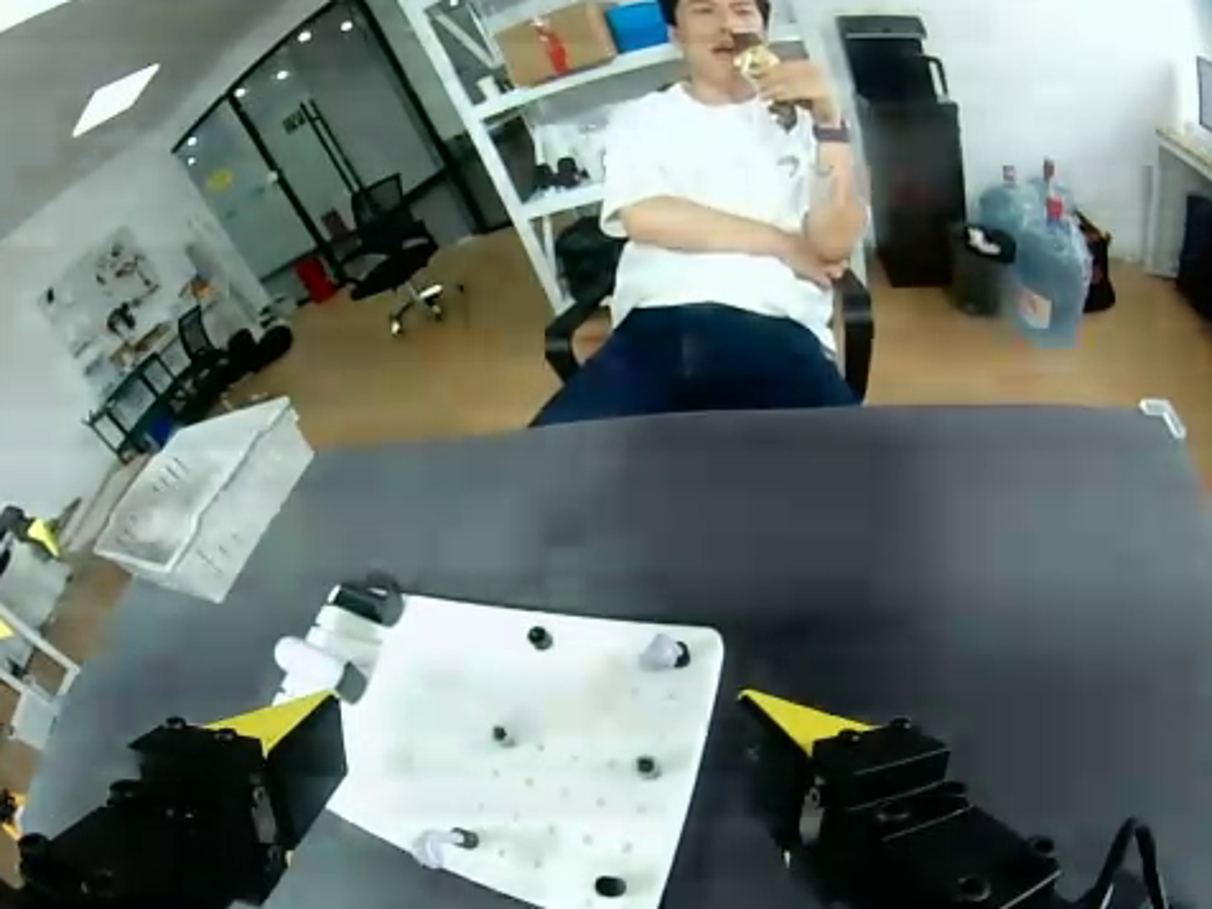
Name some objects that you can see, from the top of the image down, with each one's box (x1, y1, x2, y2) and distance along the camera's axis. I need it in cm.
white metal shelf: [474, 33, 802, 120], 116.4 cm
black office chair: [351, 176, 443, 336], 263.8 cm
white metal shelf: [522, 183, 603, 222], 165.9 cm
black trash bin: [950, 224, 1016, 316], 126.6 cm
black office chair: [545, 272, 873, 402], 72.8 cm
black office chair: [171, 308, 250, 425], 291.7 cm
white plastic basket: [94, 397, 313, 603], 45.2 cm

